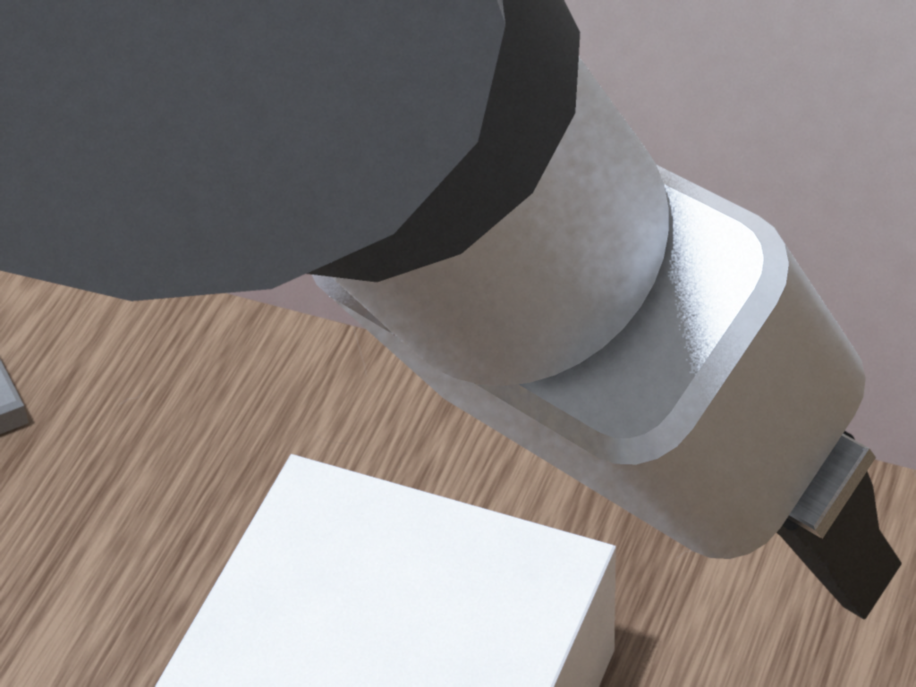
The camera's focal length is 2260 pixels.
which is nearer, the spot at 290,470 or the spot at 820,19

The spot at 290,470

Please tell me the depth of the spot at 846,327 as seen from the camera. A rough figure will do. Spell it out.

One hundred ten centimetres

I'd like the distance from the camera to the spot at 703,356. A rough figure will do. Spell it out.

Thirty-seven centimetres

